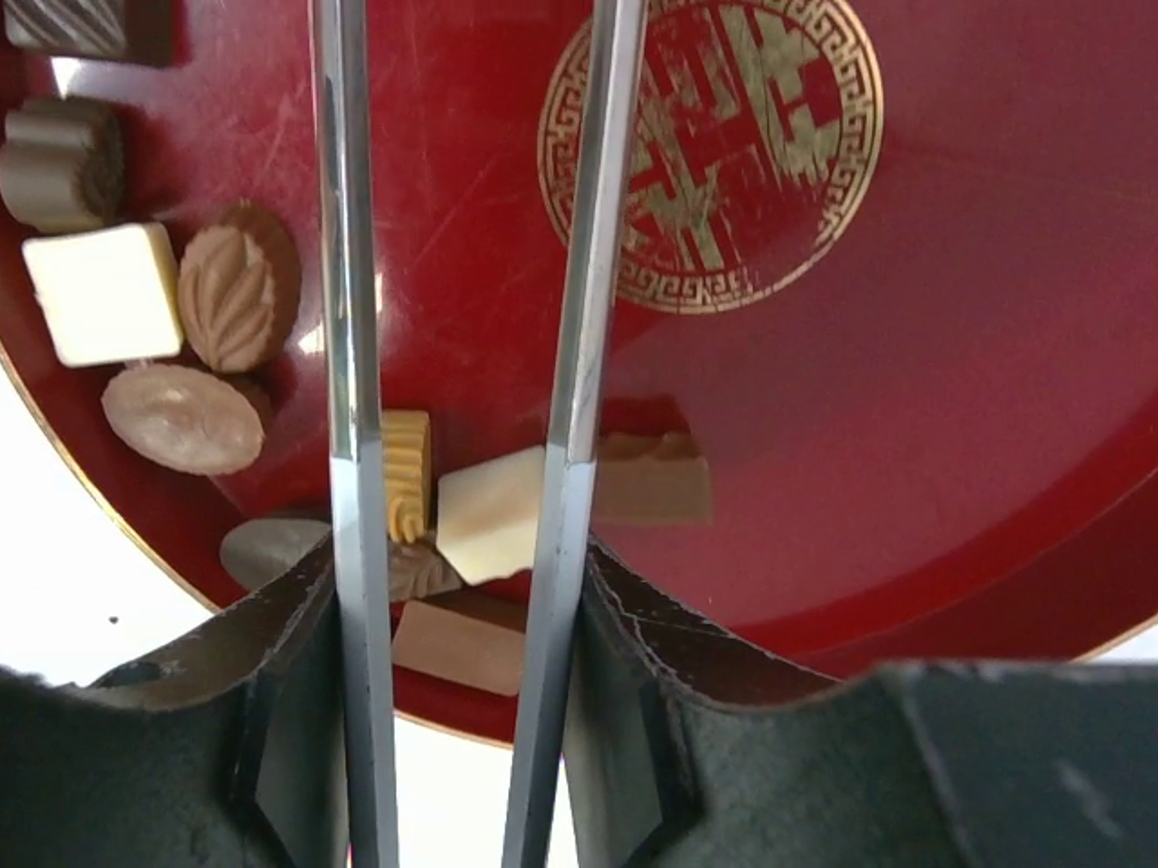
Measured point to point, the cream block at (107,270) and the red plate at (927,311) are 18 centimeters apart.
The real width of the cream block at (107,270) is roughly 3 centimeters.
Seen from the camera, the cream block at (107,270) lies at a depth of 16 centimeters.
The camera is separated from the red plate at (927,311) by 18 centimeters.
